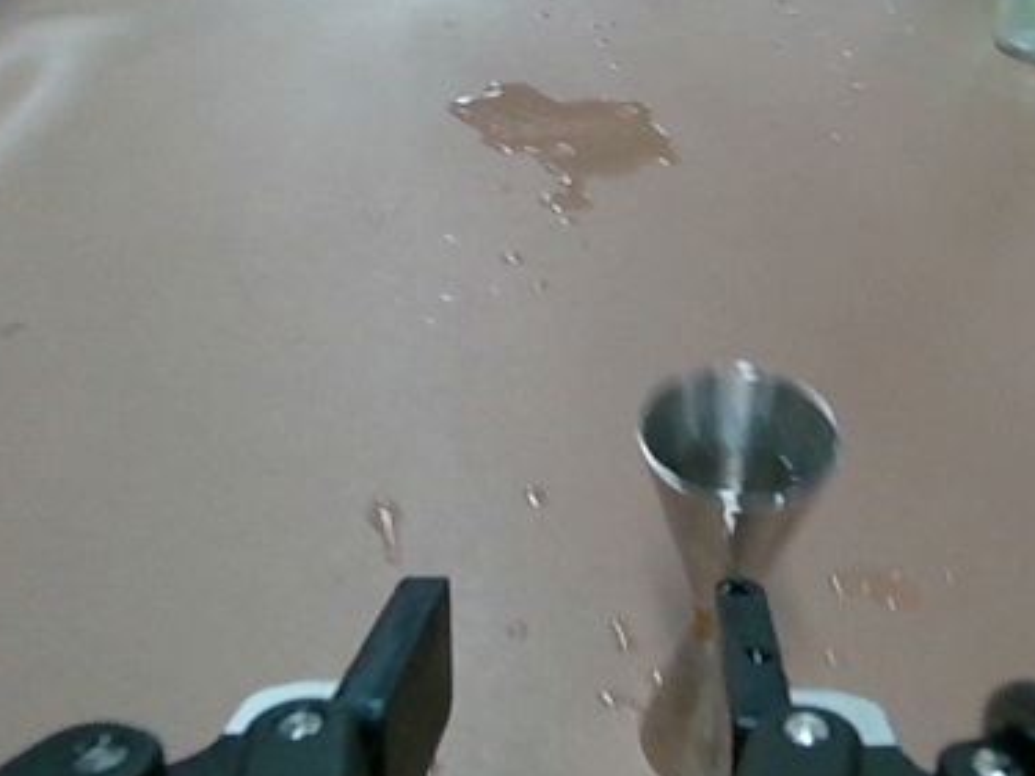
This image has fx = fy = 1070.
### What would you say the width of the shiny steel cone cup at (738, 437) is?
I'd estimate 0.045 m.

